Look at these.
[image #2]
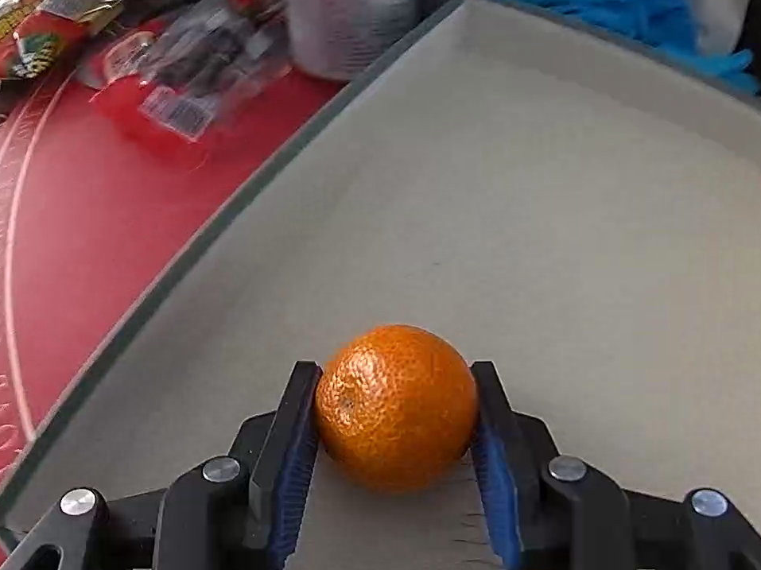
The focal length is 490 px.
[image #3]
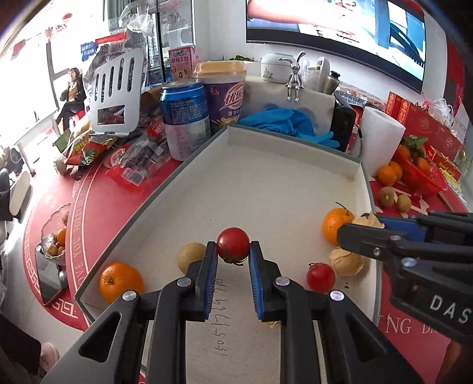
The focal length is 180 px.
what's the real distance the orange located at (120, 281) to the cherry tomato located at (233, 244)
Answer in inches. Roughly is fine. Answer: 3 inches
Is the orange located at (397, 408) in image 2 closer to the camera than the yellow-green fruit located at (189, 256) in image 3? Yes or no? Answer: Yes
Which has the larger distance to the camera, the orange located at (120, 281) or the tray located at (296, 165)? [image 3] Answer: The tray
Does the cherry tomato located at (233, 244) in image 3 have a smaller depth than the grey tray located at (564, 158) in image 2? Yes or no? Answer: Yes
